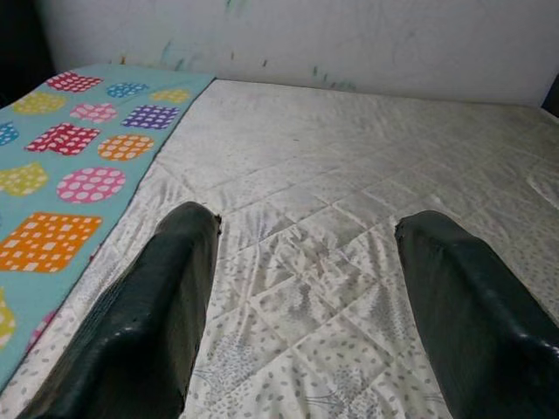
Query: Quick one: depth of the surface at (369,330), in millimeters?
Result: 505 mm
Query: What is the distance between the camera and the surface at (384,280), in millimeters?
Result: 584 mm
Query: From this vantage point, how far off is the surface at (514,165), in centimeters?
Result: 95.7 cm
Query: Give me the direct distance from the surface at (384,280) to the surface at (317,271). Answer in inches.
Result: 4.3 in
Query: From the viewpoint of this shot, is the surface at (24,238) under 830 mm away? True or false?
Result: true
